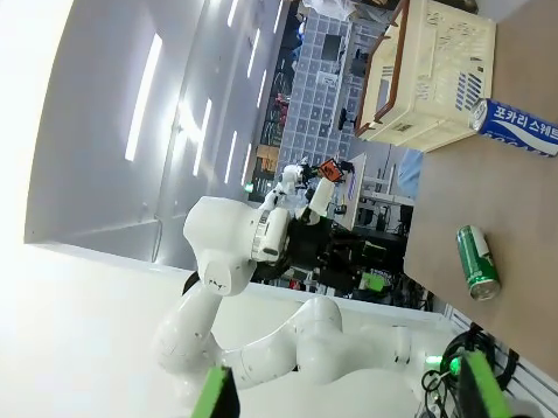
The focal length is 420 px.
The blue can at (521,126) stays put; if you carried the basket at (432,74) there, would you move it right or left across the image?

right

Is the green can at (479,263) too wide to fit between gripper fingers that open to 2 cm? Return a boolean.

true

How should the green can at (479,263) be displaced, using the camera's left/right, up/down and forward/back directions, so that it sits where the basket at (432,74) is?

left by 4.0 cm, up by 34.3 cm and forward by 10.2 cm

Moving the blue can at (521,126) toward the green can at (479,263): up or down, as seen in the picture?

down

